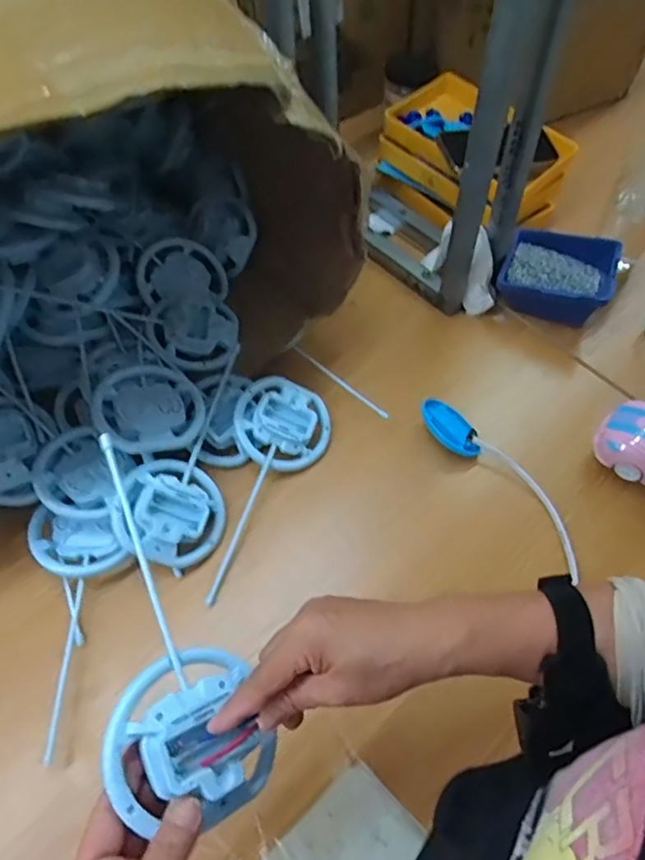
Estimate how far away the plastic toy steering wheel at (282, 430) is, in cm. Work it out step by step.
Endpoints: (233, 425), (331, 425)
True size ≈ 10.9 cm
Apparent size = 331 - 233 = 98 px
Focal length ≈ 570 px
Distance from the camera = focal length * true size / apparent size = 570 * 10.9 / 98 = 63.4 cm
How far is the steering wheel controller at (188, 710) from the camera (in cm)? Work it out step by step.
Endpoints: (109, 434), (111, 808)
True size ≈ 23.6 cm
Apparent size = sqrt((111 - 109)^2 + (808 - 434)^2) = 374 px
Distance from the camera = focal length * true size / apparent size = 570 * 23.6 / 374 = 36.0 cm
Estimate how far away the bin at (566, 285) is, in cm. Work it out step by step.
Endpoints: (499, 269), (616, 288)
True size ≈ 15.4 cm
Apparent size = sqrt((616 - 499)^2 + (288 - 269)^2) = 119 px
Distance from the camera = focal length * true size / apparent size = 570 * 15.4 / 119 = 73.8 cm
